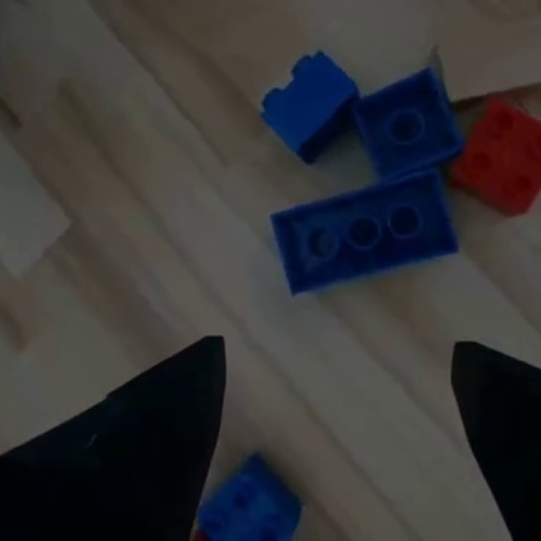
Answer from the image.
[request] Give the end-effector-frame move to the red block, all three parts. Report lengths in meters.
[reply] Right 0.064 m, up 0.035 m and forward 0.082 m.
